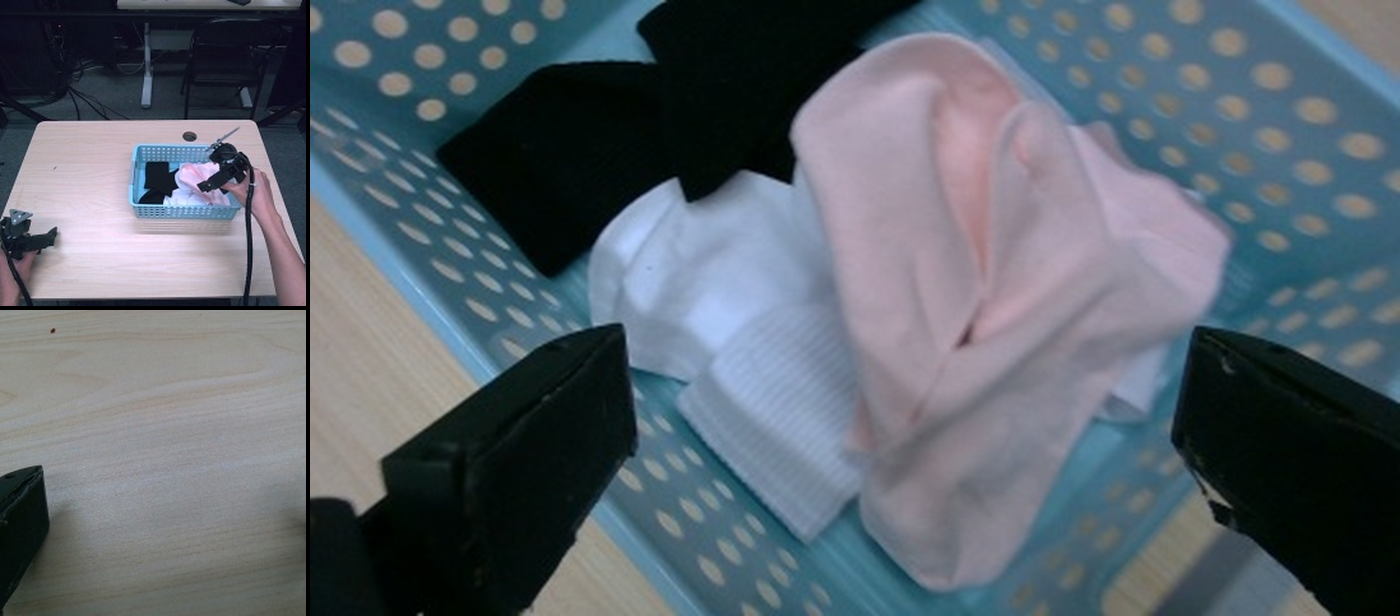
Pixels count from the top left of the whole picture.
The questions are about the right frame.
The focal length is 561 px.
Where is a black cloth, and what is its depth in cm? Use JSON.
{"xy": [629, 122], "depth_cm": 21.8}
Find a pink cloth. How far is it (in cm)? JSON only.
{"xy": [1005, 308], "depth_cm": 18.2}
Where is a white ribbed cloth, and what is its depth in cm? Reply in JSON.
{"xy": [748, 373], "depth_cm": 19.3}
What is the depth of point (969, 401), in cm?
16.3
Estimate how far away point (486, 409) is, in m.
0.061
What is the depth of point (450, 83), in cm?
20.5
